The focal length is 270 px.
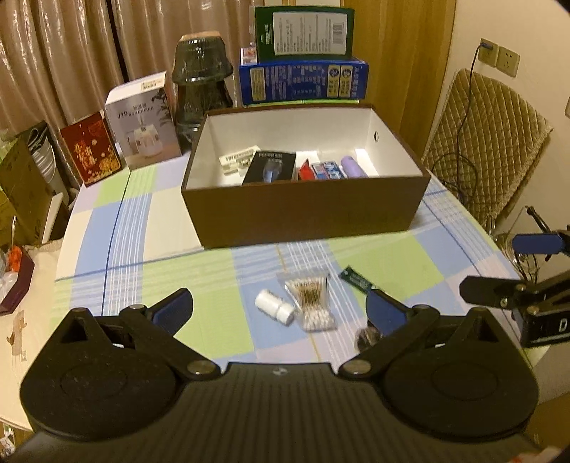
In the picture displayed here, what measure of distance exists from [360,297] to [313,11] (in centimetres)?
51.3

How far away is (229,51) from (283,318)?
1.393 m

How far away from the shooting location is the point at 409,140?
98.3 cm

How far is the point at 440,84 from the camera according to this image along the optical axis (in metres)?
0.805

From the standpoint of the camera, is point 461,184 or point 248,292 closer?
point 248,292

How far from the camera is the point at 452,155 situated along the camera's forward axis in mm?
811

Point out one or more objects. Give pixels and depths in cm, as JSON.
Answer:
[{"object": "cotton swab bag", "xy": [311, 299], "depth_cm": 30.4}, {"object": "checked tablecloth", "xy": [171, 232], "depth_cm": 42.1}]

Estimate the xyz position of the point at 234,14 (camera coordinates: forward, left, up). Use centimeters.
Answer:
(104.8, 23.7, 111.1)

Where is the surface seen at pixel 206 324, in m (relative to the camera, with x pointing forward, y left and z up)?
(0.314, 0.094, -0.124)

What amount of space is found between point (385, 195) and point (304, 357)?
233 mm

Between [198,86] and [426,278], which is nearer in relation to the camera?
[426,278]

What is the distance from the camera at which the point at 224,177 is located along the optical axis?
507mm

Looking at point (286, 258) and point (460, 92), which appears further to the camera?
point (460, 92)

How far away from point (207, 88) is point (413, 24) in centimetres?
71.0

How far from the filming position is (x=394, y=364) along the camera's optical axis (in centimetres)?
5.8

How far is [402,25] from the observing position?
594 millimetres

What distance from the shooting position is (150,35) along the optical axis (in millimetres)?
1014

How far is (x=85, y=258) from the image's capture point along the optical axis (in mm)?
379
